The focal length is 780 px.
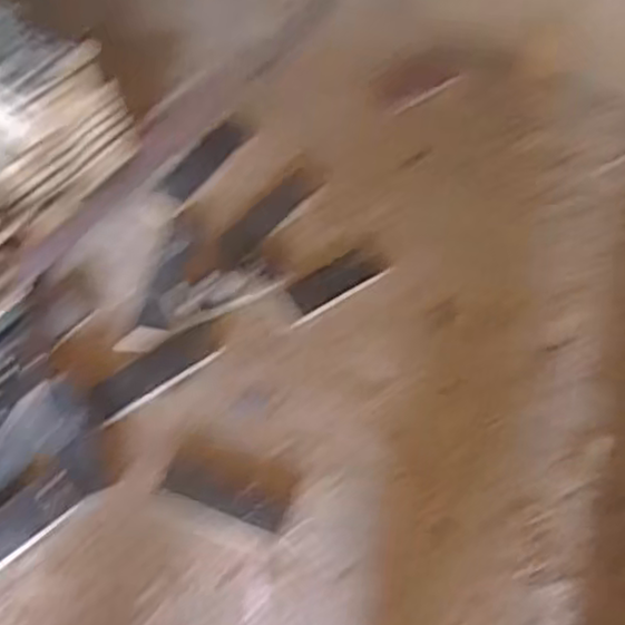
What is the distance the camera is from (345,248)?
1.037 m

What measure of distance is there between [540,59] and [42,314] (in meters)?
0.749

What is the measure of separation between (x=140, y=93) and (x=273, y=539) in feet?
1.854

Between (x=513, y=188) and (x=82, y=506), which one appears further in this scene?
(x=513, y=188)

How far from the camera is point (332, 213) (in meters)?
1.067

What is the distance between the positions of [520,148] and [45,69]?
647 mm

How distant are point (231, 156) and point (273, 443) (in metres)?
0.426

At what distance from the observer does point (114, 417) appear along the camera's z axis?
0.905 meters

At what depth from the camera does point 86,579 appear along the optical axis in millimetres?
818

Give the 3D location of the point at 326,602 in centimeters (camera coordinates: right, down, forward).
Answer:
(1.5, 29.6, 81.3)

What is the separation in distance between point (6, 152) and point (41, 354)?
27.0 cm

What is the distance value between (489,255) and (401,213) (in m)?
0.135

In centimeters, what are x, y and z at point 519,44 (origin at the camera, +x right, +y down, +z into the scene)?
(29.3, -38.0, 108.9)

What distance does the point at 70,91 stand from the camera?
77.5 cm

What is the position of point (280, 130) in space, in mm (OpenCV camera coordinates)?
(-46, -261, 1120)

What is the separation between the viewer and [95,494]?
0.858 meters

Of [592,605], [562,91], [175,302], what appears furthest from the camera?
[562,91]

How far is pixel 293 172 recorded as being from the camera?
109.6 cm

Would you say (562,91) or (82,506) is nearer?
(82,506)

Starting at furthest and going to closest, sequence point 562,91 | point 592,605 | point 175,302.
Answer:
point 562,91 → point 175,302 → point 592,605

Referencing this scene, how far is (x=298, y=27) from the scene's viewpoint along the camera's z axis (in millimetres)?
1109

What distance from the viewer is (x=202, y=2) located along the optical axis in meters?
1.034

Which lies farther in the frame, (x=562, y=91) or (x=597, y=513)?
(x=562, y=91)
